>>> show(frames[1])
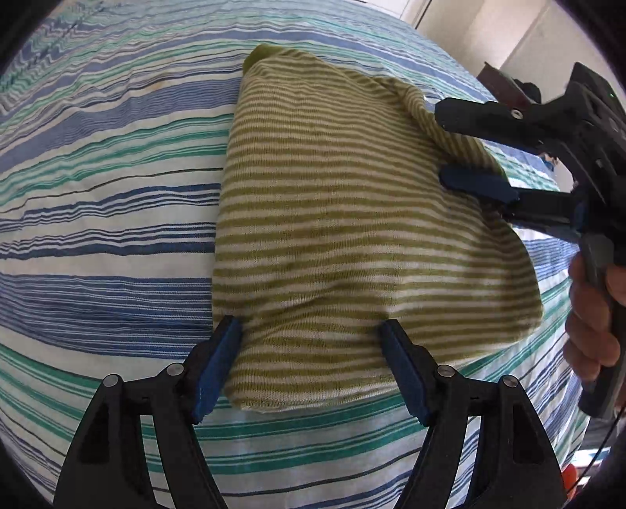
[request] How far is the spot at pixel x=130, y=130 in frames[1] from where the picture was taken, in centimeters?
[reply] 13.9cm
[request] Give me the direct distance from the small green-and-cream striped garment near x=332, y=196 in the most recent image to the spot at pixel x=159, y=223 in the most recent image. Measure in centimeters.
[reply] 9.9cm
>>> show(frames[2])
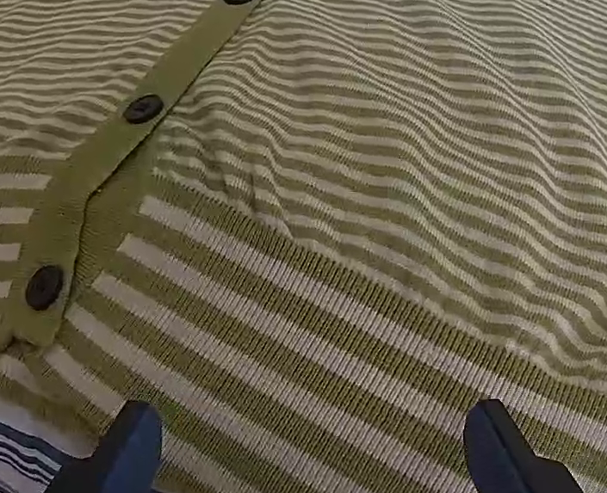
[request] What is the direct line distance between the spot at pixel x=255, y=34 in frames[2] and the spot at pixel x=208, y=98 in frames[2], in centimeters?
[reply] 4.7cm
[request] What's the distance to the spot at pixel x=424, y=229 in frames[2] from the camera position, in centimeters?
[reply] 16.0cm
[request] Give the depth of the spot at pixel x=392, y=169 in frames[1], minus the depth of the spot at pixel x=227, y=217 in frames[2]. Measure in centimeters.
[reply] -3.5cm
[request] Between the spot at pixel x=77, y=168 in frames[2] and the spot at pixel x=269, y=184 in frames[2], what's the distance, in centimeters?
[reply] 7.3cm
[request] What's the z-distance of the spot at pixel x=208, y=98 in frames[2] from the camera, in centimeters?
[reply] 18.8cm
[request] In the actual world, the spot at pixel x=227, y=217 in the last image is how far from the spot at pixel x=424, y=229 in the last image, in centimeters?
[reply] 6.1cm
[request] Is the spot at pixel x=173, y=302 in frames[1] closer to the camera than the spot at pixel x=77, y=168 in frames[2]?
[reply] yes
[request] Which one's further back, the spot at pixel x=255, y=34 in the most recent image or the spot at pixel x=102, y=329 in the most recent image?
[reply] the spot at pixel x=255, y=34 in the most recent image
